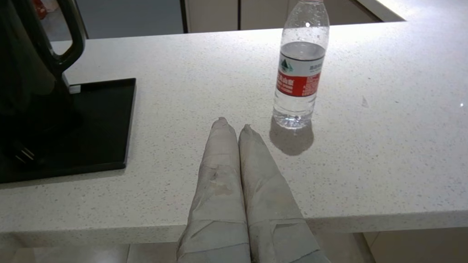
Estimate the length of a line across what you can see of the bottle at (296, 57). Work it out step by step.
Real size ≈ 5.8 cm
Edge pixels: (280, 55), (322, 62)
Size in the image = √((322 - 280)² + (62 - 55)²) = 43 px
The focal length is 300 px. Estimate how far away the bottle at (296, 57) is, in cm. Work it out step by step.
Distance = focal length · real size / size in the image = 300 · 5.8 / 43 = 40.5 cm
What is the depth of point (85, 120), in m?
0.504
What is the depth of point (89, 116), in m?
0.512
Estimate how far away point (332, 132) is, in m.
0.451
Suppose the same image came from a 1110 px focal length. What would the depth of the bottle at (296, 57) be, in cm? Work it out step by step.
Distance = focal length · real size / size in the image = 1110 · 5.8 / 43 = 149.7 cm
